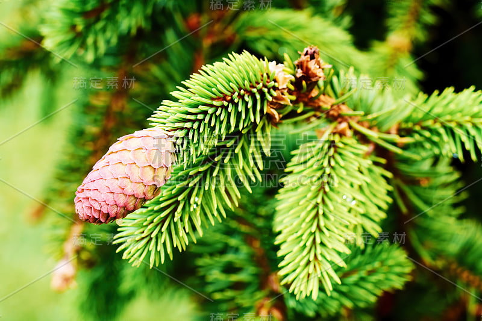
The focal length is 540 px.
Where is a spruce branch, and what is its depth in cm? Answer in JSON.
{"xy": [326, 210], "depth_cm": 22.0}
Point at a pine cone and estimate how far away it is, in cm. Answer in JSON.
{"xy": [126, 176], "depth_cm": 19.8}
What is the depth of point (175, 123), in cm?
20.2
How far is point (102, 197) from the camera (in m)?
0.198
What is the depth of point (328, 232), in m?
0.215
